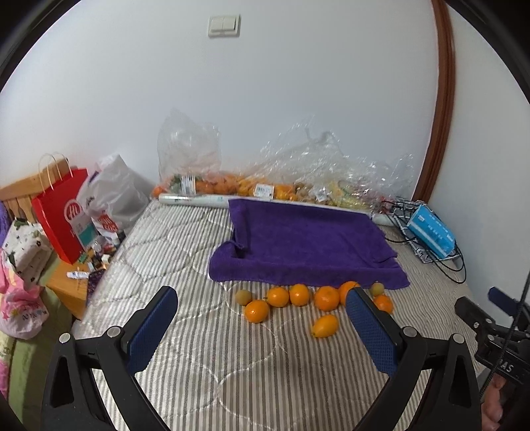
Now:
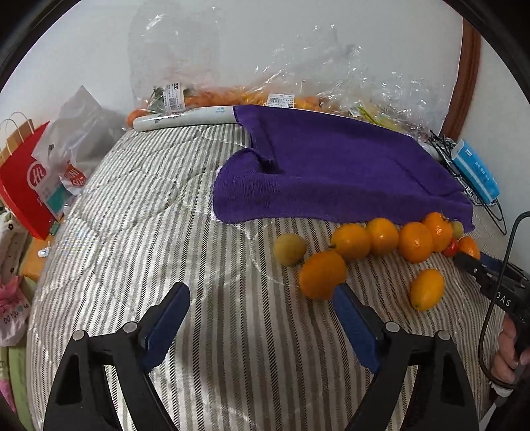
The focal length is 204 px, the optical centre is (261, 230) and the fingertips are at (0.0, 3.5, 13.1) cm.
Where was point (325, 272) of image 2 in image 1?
[256, 309]
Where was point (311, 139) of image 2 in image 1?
[279, 226]
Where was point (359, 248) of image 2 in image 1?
[281, 300]
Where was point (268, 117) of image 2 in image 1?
[251, 208]
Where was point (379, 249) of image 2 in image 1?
[295, 301]
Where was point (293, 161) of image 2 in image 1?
[261, 244]
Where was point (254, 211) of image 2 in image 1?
[230, 276]
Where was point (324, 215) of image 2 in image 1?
[269, 280]
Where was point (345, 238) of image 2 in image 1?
[273, 294]
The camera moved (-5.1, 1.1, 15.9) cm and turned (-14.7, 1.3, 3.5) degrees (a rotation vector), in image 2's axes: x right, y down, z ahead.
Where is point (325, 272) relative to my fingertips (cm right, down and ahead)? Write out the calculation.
Same point in image 1: (256, 309)
Lens distortion: small
Without the rotation = (256, 309) rotated by (14.7, -1.3, -3.5) degrees = (255, 253)
Parallax in x = 255 - 325 = -70 px
Pixels from centre = 255 - 261 = -6 px
Depth = (focal length * move right - pixels from centre * move ahead) / parallax = (204 * (-5.1) - (-6) * 15.9) / (-70) = (-1040.4 - (-95.4)) / (-70) = -945 / (-70) = 13.5 cm
Right of the camera: about 4.5 cm
Down from the camera: about 2.9 cm
From the fingertips = (right, down, depth) - fingertips = (4.5, 2.9, 13.5) - (0.0, 3.5, 13.1) = (4.5, -0.6, 0.4) cm
If I closed now, would that point be between the fingertips? maybe
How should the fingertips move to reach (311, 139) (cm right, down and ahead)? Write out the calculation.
Same point in image 1: (279, 226)
Lens distortion: too large to triangulate
Depth: about 28.6 cm
Right of the camera: about 7.8 cm
Down from the camera: about -14.0 cm
From the fingertips = (right, down, depth) - fingertips = (7.8, -14.0, 28.6) - (0.0, 3.5, 13.1) = (7.8, -17.5, 15.5) cm
If I closed now, would that point be between the fingertips? no
